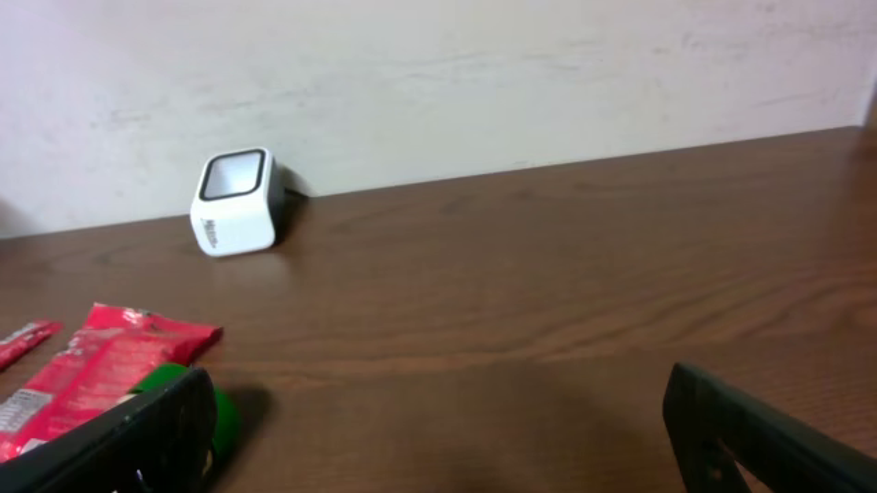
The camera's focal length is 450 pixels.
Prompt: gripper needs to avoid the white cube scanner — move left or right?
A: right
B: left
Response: A

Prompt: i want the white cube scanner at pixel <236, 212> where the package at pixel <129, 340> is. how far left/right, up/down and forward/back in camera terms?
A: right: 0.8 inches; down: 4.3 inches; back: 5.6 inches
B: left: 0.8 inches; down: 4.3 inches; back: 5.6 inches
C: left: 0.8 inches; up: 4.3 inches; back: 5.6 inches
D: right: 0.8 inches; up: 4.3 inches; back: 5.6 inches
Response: B

